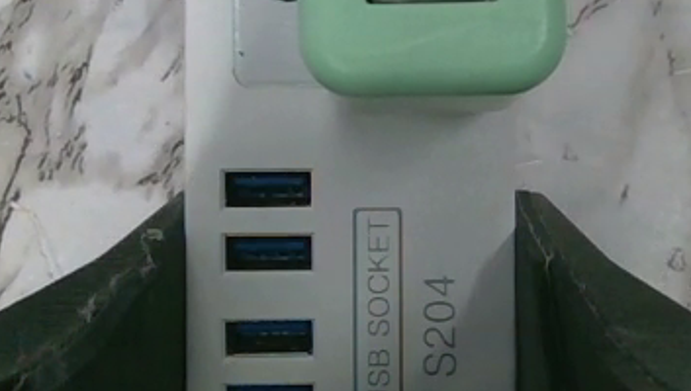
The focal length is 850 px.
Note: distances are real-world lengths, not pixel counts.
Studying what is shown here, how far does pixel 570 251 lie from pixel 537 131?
4.5 cm

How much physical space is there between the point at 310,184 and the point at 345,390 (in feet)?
0.099

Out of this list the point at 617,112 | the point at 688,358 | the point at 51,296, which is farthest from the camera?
the point at 617,112

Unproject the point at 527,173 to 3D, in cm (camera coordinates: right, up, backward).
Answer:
(3.3, 0.4, -15.4)

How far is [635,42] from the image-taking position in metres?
0.149

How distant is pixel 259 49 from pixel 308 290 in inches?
1.42

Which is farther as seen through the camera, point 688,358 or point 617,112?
point 617,112

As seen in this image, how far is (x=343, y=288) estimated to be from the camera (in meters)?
0.126

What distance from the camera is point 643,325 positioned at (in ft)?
0.285

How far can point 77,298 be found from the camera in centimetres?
9.8

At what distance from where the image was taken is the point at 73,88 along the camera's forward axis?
0.542 feet

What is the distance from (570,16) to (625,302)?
73 millimetres

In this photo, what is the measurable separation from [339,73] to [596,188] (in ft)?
0.283

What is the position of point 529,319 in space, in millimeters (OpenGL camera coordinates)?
(26, -18, -121)

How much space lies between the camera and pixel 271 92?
0.125 meters

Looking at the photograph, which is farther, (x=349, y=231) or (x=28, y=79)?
(x=28, y=79)

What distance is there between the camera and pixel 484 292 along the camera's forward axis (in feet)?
0.409

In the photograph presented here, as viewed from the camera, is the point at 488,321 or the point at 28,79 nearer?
the point at 488,321

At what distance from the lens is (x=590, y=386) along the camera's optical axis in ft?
0.286

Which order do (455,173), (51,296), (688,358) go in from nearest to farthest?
(688,358), (51,296), (455,173)

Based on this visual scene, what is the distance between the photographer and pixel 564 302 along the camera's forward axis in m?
0.100

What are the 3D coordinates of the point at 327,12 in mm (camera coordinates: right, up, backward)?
(-2, 17, -79)

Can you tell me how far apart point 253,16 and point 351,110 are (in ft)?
0.066
